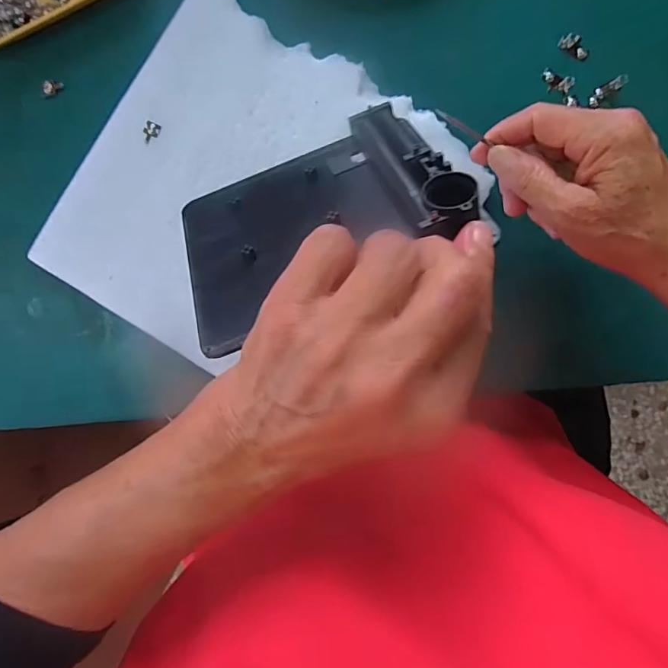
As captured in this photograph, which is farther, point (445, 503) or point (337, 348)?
point (445, 503)

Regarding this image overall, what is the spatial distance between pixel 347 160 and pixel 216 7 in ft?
0.491

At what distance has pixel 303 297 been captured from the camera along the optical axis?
15.4 cm

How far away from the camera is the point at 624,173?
0.220 m

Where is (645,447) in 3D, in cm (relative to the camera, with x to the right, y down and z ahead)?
(67.3, 24.3, 108.5)

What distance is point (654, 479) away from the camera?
108.7 cm

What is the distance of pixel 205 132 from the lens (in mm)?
297

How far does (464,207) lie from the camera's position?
0.618 feet

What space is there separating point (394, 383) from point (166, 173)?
0.229m

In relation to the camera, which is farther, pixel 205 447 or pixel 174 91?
pixel 174 91

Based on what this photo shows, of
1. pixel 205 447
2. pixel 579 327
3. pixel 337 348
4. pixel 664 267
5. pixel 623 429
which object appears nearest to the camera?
pixel 337 348

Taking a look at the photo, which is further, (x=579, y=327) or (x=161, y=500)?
(x=579, y=327)

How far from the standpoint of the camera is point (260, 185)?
248 mm

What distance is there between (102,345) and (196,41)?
0.685ft

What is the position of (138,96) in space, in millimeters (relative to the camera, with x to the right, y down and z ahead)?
(-128, -154, 292)

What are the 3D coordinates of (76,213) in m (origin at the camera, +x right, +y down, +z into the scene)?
(-0.167, -0.078, 0.296)

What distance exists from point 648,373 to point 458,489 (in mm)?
188

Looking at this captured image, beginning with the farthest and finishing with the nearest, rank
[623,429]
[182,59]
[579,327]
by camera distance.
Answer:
[623,429] > [579,327] > [182,59]

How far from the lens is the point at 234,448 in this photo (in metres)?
0.184

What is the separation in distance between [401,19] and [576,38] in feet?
0.383

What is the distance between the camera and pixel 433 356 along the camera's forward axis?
0.152 metres

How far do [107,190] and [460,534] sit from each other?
11.17 inches

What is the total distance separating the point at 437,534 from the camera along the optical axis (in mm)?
234
